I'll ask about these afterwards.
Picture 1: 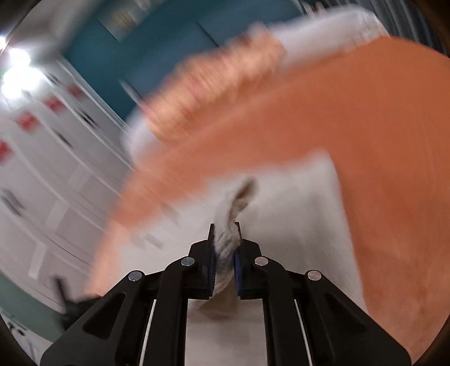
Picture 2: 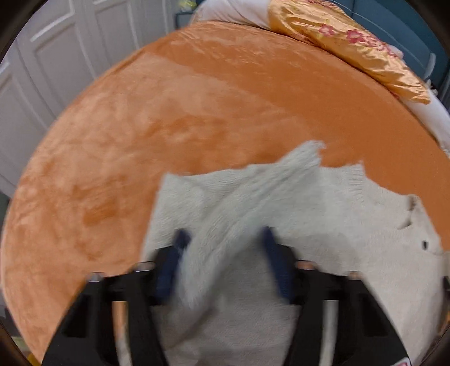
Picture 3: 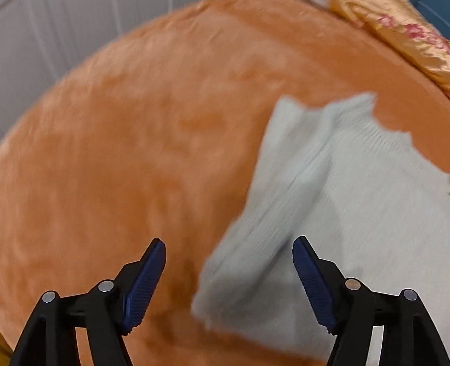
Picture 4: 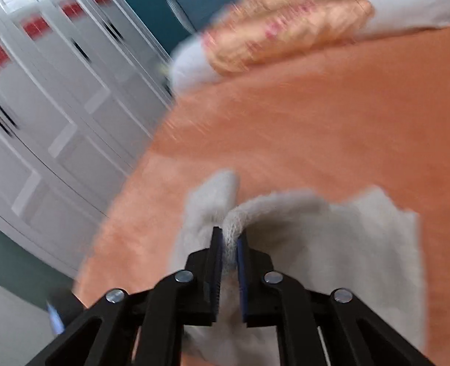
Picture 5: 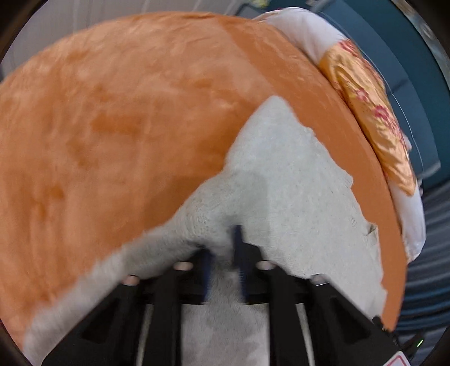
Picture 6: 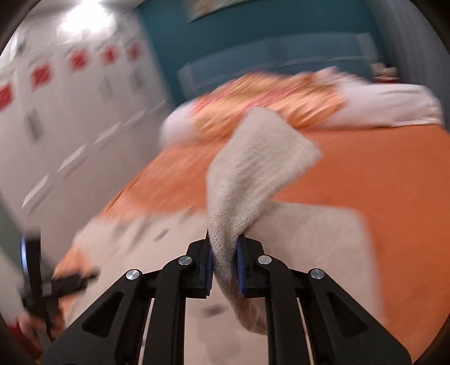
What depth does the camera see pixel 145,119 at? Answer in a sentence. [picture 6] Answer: From where the picture was taken, pixel 145,119 is about 163.0 cm away.
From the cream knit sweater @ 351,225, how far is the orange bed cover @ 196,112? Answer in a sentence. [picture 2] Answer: The 3D distance between the cream knit sweater @ 351,225 and the orange bed cover @ 196,112 comes to 21.0 cm.
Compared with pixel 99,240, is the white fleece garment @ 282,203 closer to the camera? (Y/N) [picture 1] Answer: Y
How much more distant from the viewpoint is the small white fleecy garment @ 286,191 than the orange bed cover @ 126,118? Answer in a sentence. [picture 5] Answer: The small white fleecy garment @ 286,191 is more remote from the camera than the orange bed cover @ 126,118 by 4.0 cm.
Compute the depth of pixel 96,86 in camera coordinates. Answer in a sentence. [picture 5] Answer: Seen from the camera, pixel 96,86 lies at a depth of 11.3 cm.
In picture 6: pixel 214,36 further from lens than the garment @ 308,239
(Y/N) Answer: Y
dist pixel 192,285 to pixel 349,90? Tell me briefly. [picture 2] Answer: Straight-line distance, pixel 192,285 to pixel 349,90: 45.4 cm.
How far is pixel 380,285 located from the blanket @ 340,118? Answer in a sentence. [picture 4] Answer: The distance separating pixel 380,285 and the blanket @ 340,118 is roughly 35.7 cm.
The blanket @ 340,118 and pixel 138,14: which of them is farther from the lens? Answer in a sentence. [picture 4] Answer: In terms of distance to the camera, between the blanket @ 340,118 and pixel 138,14 the larger belongs to pixel 138,14.
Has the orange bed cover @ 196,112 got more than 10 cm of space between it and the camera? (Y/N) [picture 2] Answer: Y
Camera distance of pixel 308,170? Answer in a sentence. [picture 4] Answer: Along the camera's viewing axis, pixel 308,170 is 39.8 cm out.
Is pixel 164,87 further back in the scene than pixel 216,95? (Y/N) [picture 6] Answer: Y
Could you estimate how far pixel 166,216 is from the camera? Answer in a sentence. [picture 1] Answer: The range from the camera to pixel 166,216 is 40.5 cm.
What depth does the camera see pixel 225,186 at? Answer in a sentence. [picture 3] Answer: From where the picture was taken, pixel 225,186 is about 18.1 cm away.
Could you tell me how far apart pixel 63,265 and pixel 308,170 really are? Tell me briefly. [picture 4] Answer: Straight-line distance, pixel 63,265 to pixel 308,170: 131.8 cm.
